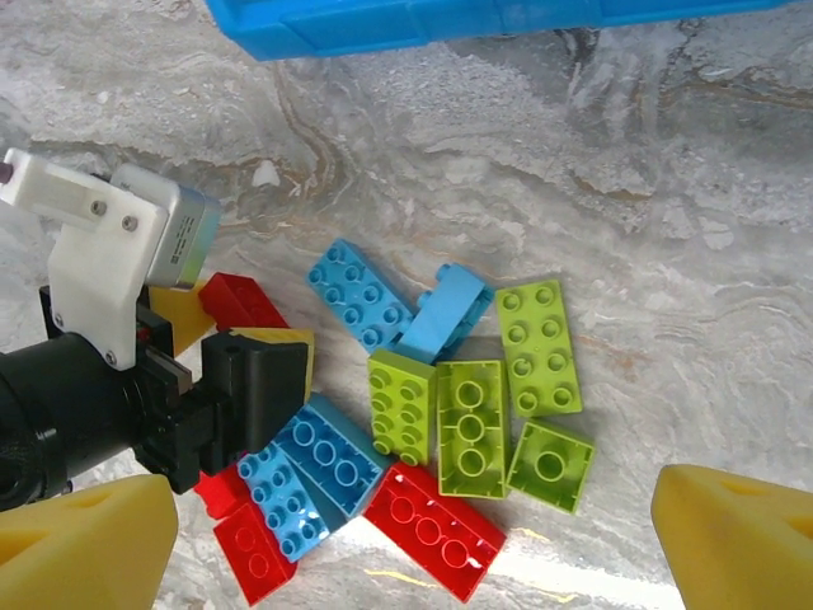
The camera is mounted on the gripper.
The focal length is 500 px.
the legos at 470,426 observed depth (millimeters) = 241
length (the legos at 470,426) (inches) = 2.5
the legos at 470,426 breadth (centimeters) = 3.5
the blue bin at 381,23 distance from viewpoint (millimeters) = 246
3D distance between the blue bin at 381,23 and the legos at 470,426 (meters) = 0.204
